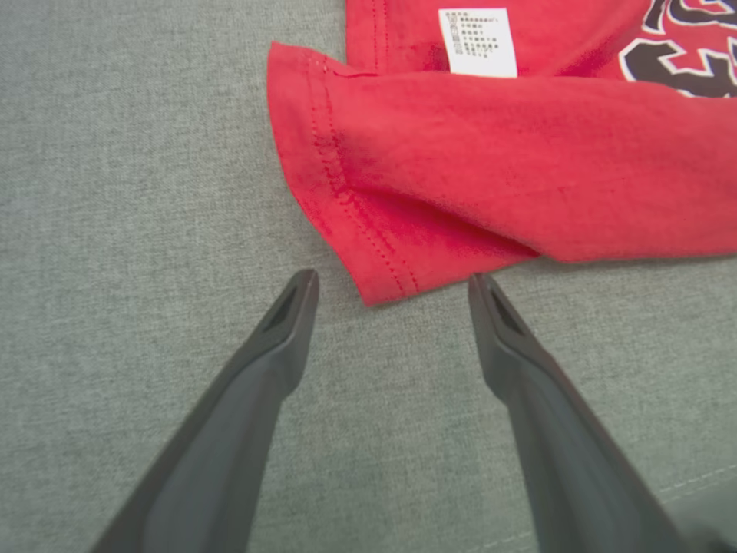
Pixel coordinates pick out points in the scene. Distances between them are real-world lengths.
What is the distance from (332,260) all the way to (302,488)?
74 millimetres

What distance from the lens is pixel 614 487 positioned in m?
0.055

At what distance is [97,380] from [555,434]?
0.130 m

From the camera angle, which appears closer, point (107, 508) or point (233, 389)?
point (233, 389)

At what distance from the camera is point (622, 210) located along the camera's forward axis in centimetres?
12.7

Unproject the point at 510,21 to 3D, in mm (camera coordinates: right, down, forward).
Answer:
(63, -114, 158)

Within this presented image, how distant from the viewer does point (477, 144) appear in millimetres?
121

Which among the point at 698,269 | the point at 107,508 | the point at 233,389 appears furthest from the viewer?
the point at 698,269

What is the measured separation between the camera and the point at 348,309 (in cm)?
12.8

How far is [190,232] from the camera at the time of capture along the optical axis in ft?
0.429

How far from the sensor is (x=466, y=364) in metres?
0.127

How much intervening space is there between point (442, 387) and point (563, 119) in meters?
0.100

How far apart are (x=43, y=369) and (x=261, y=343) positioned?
0.091 m

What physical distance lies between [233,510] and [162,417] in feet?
0.232

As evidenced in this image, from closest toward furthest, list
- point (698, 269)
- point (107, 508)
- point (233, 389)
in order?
1. point (233, 389)
2. point (107, 508)
3. point (698, 269)

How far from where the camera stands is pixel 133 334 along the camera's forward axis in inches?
4.83

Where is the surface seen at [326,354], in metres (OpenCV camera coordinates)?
(-0.014, 0.026, 0.125)

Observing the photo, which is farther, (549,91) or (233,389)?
(549,91)

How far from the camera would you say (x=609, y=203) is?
127mm

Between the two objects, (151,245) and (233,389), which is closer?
(233,389)

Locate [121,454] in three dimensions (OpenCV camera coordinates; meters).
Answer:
(-0.076, 0.055, 0.117)

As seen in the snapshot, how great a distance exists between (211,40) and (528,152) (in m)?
0.137

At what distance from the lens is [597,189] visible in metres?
0.126
